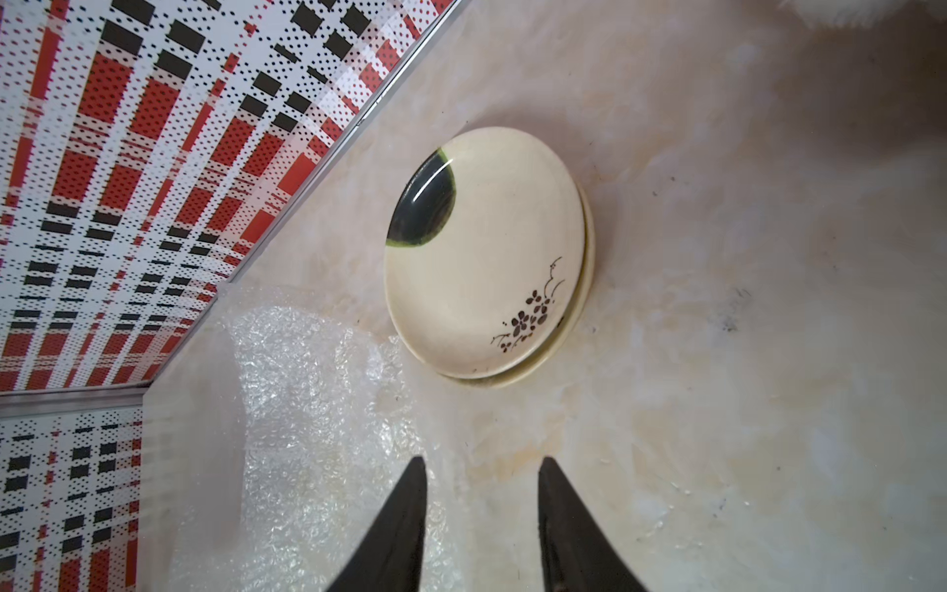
Can you tell how far the cream plate at 485,249 is from the camera (centimetres)? Answer in a sentence.
Answer:
The camera is 23.6 cm from the cream plate at 485,249.
Give the horizontal offset in the image from the fingertips to the pale plate at 521,371. In centimetres, please. Tell me briefly.
Answer:
Just about 2.6 cm right.
For alignment with the cream plate at 485,249, what lateral step should the arm take (centimetres)? Tell me briefly.
Answer:
Should be 0.5 cm right.
Is the bubble wrap at 333,440 located at the right of the gripper, in this picture?
Answer:
No
Determine the axial distance between the fingertips and the bubble wrap at 333,440. In centimetres, please. Tell me briefly.
Answer:
Roughly 15.2 cm ahead of the tips.
how far is the pale plate at 521,371 in front of gripper along the direction its pointing
In centimetres, please. Tell me briefly.
Answer:
About 9.7 cm.
